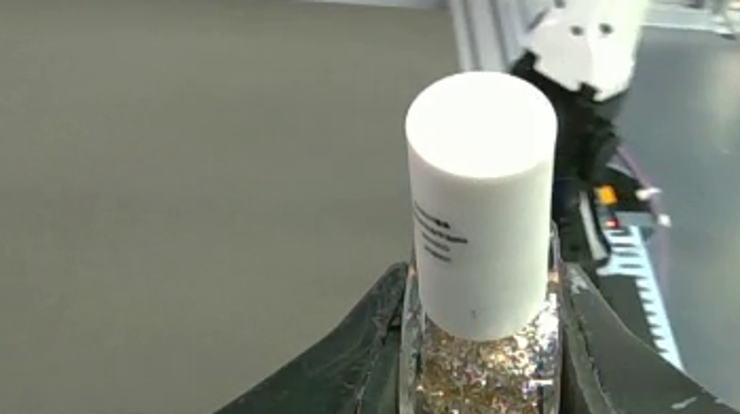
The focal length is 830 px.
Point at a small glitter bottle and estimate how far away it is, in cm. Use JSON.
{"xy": [478, 396], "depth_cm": 10.0}
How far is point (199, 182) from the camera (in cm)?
63.3
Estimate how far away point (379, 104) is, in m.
0.729
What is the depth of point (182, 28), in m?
0.751
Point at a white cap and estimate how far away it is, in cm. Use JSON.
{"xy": [478, 127], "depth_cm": 8.1}
